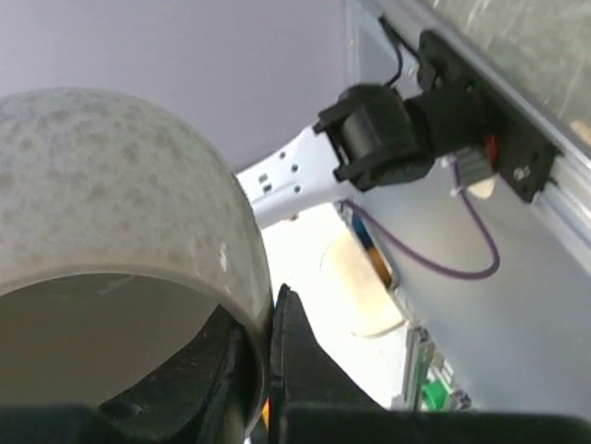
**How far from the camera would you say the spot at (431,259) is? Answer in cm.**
79.4

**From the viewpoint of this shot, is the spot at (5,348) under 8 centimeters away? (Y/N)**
N

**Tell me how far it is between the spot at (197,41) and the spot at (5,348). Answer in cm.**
62.7

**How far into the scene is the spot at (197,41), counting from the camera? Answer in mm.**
713

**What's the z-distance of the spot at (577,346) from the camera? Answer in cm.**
52.7

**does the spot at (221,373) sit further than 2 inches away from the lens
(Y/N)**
Y

